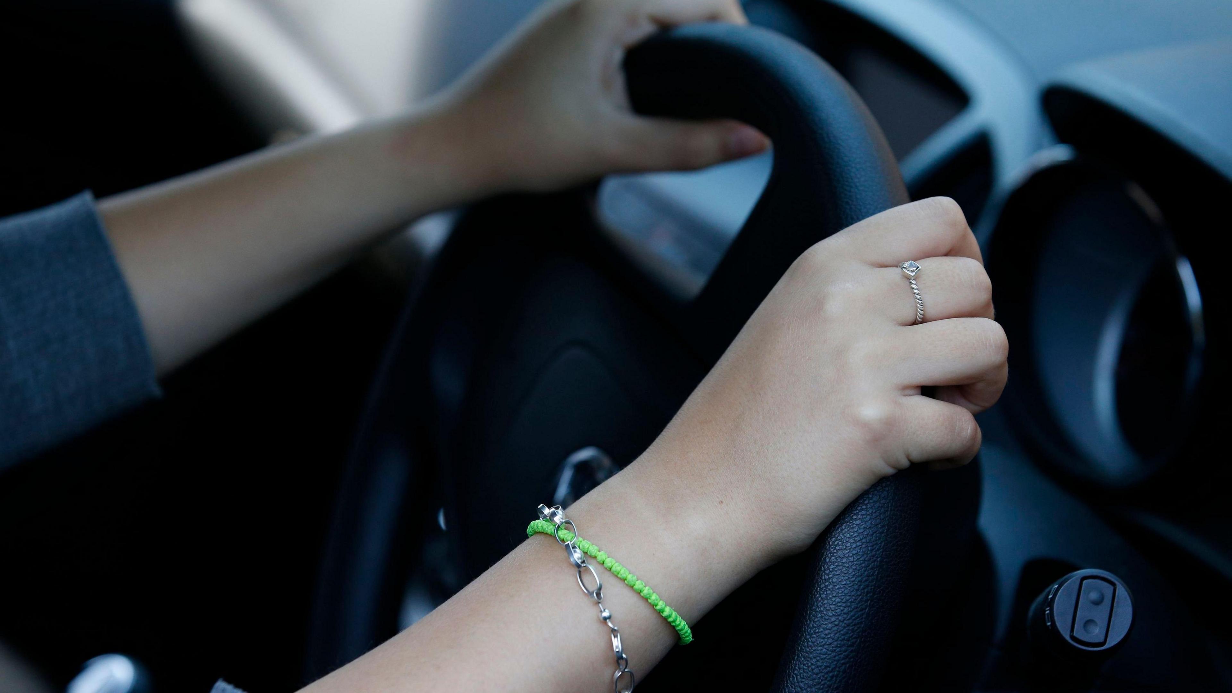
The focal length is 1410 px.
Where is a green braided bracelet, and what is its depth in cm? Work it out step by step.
Position in the image: (619, 574)
Opposite edges: (537, 519), (691, 630)
Size in the image = √((691 - 537)² + (630 - 519)²) = 190 px
Real size ≈ 5.6 cm
Distance = focal length × real size / size in the image = 1410 × 5.6 / 190 = 41.6 cm
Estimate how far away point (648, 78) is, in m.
0.564
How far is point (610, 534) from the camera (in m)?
0.423
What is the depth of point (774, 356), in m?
0.420
